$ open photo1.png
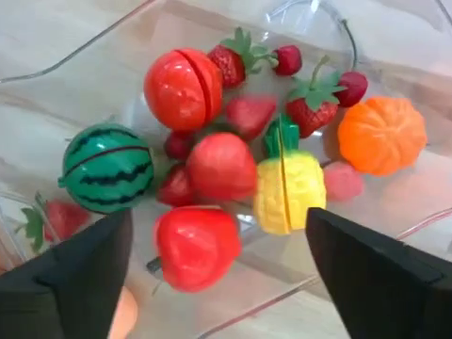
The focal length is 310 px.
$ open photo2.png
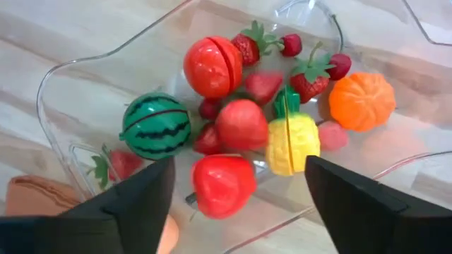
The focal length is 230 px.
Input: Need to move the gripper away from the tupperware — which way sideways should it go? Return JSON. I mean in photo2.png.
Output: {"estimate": "right"}
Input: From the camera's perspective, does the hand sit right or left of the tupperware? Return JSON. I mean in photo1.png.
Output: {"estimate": "right"}
